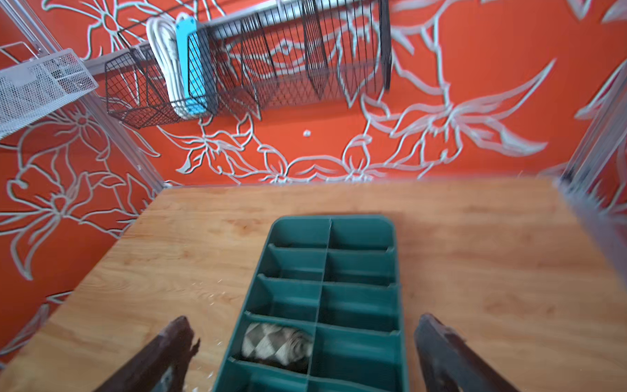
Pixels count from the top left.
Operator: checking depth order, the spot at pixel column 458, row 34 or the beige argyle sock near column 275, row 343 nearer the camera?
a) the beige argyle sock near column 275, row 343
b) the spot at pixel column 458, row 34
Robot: a
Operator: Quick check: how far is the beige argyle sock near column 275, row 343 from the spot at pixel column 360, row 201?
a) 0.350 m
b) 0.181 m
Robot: a
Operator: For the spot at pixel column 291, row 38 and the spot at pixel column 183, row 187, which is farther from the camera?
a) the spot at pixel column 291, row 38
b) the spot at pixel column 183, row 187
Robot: b
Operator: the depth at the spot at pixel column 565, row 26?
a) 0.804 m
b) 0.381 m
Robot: b
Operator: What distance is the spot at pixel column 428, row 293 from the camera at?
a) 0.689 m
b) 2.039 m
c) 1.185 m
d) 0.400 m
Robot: d
